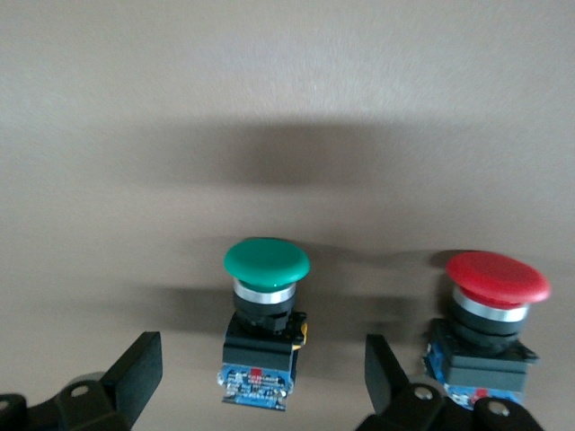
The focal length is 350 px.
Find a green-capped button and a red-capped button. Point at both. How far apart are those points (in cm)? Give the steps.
Green-capped button: at (266, 264), depth: about 15.5 cm
Red-capped button: at (496, 280), depth: about 14.4 cm
Gap in the image plane: about 9.7 cm
Depth gap = 15.5 - 14.4 = 1.1 cm
Straight-line distance = sqrt(gap in the image plane^2 + depth gap^2) = sqrt(9.7^2 + 1.1^2) = 9.8 cm
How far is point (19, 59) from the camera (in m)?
0.166
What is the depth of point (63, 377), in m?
0.215
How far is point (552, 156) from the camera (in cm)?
15.4
